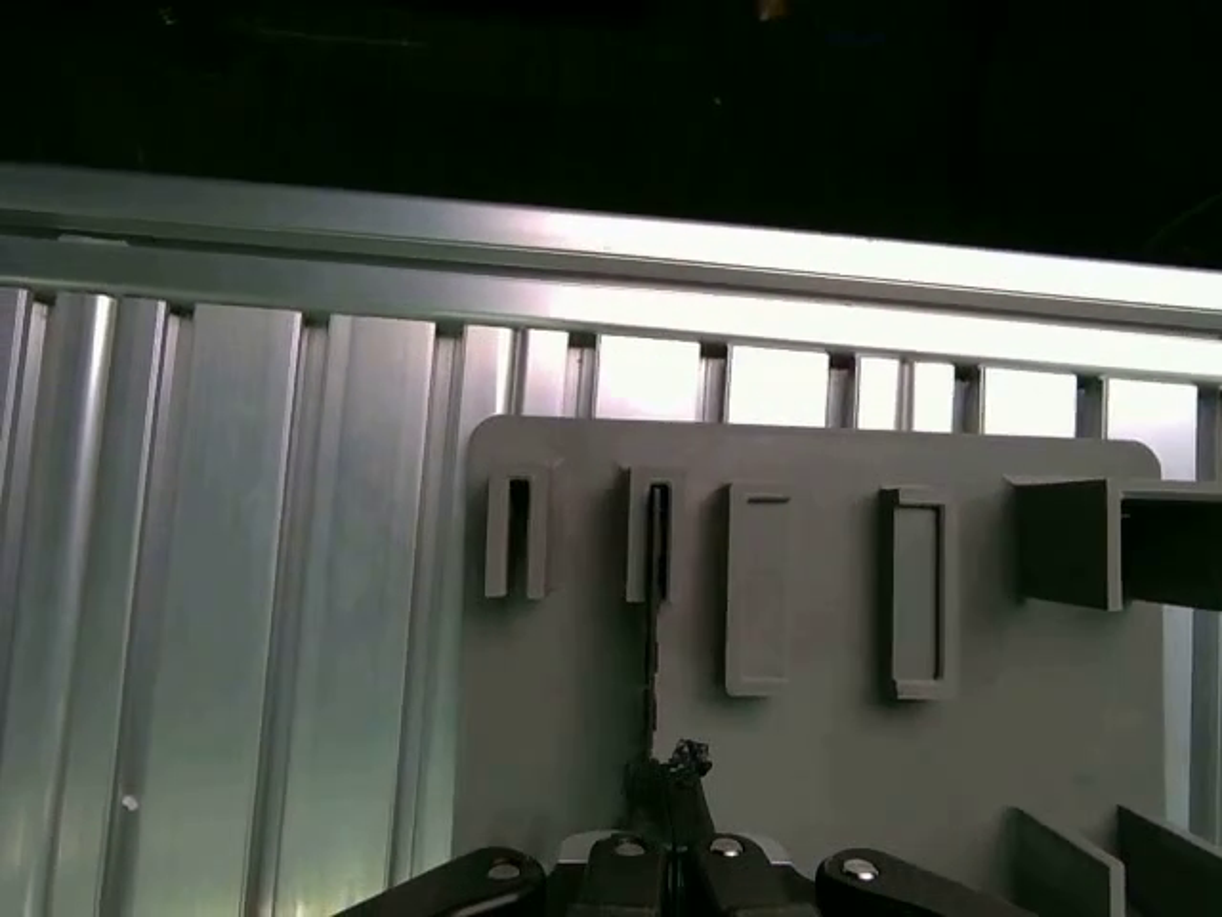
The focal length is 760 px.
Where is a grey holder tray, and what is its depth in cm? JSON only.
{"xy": [875, 686], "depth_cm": 21.9}
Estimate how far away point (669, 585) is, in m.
0.194
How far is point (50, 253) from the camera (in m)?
0.218
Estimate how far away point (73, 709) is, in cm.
21.2
